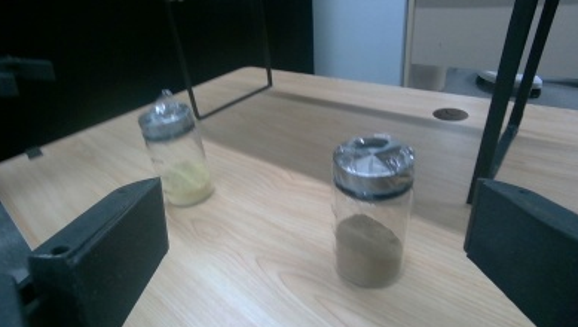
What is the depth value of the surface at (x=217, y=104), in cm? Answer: 72 centimeters
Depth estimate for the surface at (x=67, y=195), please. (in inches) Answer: 18 inches
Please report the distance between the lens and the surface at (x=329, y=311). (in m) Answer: 0.26 meters
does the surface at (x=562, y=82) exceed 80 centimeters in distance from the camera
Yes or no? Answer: yes
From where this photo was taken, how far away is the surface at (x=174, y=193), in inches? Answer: 15 inches
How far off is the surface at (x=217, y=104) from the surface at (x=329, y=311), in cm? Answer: 55 centimeters
